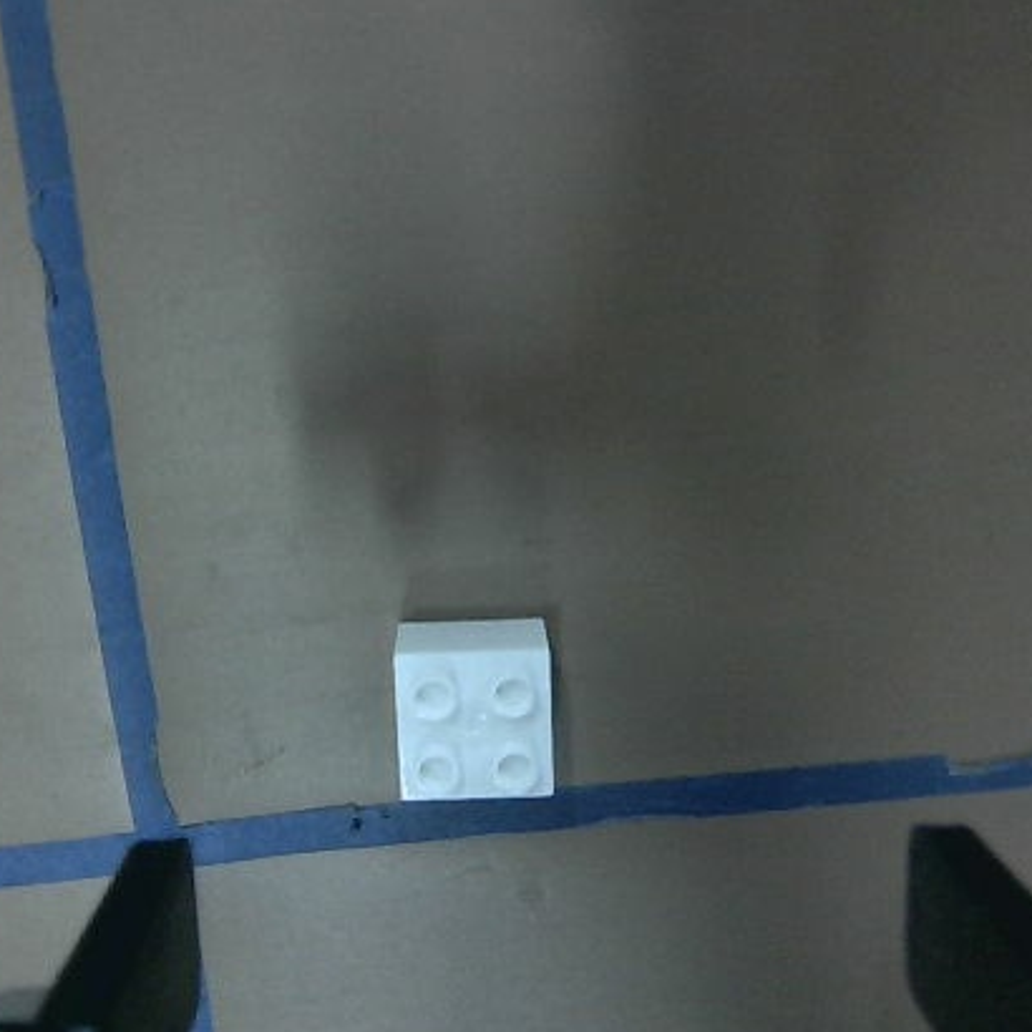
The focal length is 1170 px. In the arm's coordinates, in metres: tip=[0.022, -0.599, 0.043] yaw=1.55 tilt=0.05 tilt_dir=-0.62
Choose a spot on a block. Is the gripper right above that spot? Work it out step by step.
Block: pixel (471, 675)
Going straight down, the gripper lands at: (531, 711)
Gap right in the image ≈ -0.011 m
Gap up in the image ≈ 0.007 m
Image right, in the arm's axes = (cos(yaw), sin(yaw)) = (cos(1.55), sin(1.55)) = (0.021, 1.000)
Image up, in the arm's axes = (-sin(yaw), cos(yaw)) = (-1.000, 0.021)
Move = gap right × image right + gap up × image up = -0.011 × (0.021, 1.000) + 0.007 × (-1.000, 0.021) = (-0.007, -0.011) m
Goal = tip + move = (0.022, -0.599) + (-0.007, -0.011) = (0.015, -0.610) m
Length of the move = √((-0.007)² + (-0.011)²) = 0.013 m
Lined up (within 0.02 m)? 0.013 < 0.02, so yes
